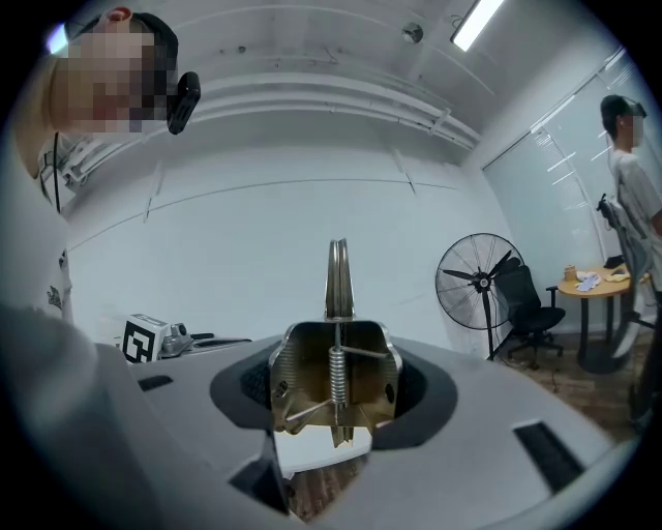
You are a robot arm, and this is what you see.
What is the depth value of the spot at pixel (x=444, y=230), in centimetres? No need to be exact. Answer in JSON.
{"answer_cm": 141}

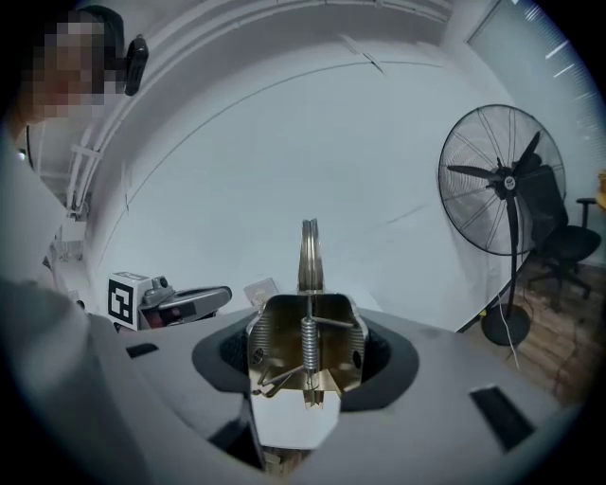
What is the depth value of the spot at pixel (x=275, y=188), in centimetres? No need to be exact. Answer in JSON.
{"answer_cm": 71}

